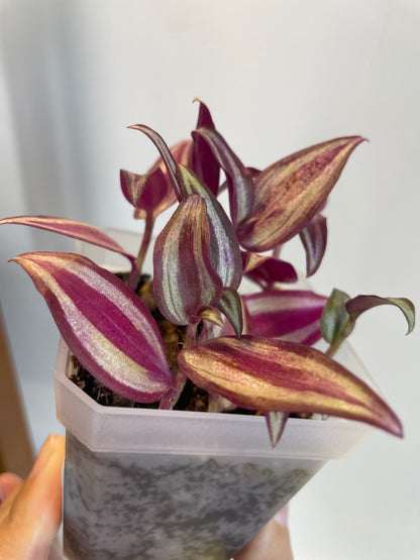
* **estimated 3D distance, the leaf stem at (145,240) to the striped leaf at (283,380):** 7.4 centimeters.
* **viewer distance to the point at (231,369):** 14.1 centimeters.
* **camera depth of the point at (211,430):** 16.0 centimeters.
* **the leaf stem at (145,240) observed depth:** 19.5 centimeters.
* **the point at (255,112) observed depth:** 23.9 centimeters.
